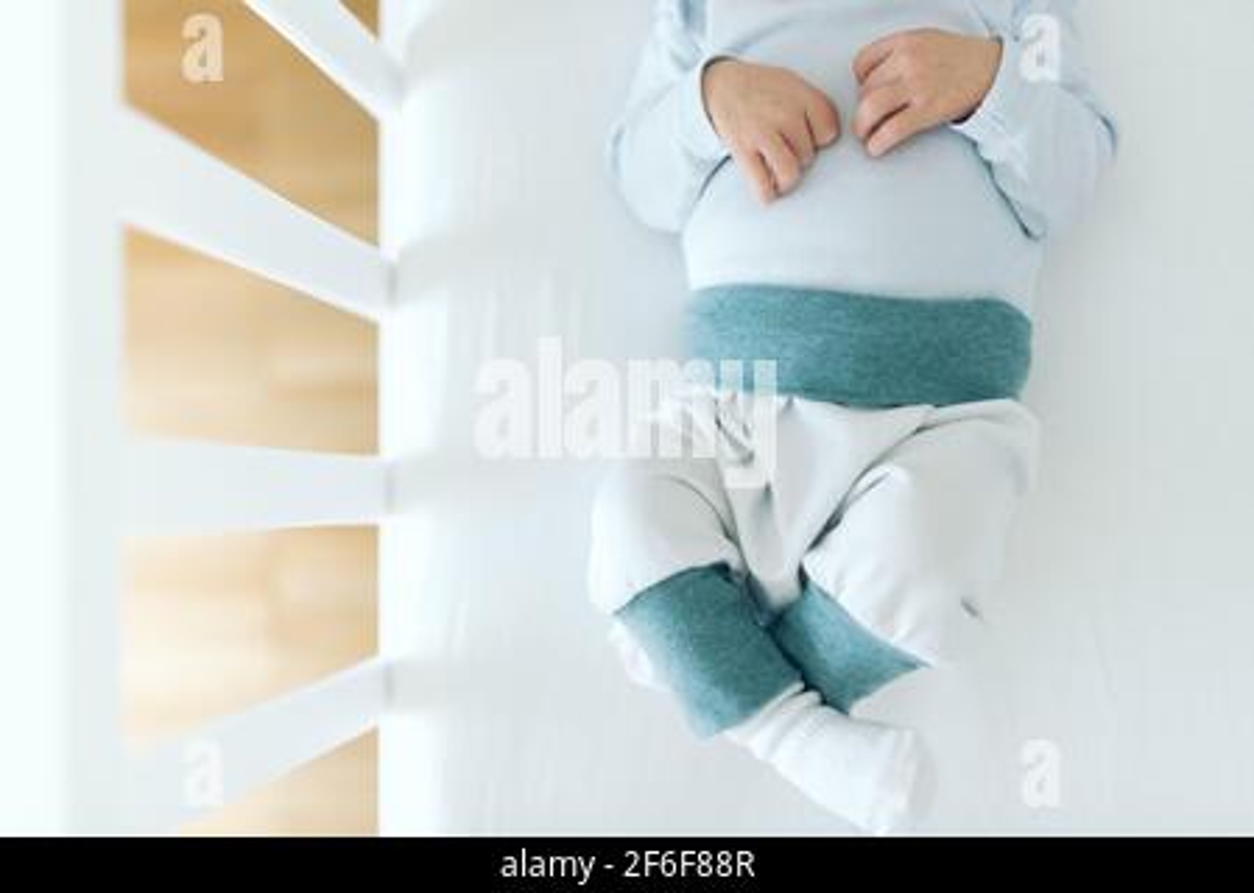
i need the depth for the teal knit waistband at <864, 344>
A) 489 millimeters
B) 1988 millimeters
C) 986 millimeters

C)

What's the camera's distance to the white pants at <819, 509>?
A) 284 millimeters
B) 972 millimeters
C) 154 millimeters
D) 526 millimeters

B)

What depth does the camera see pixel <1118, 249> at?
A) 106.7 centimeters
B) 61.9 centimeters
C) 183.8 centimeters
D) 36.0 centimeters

A)

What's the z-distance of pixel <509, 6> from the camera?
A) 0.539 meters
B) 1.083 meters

B)

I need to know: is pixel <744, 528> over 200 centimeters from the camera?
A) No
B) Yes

A)

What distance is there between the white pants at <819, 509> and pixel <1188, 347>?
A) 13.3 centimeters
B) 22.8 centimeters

B)

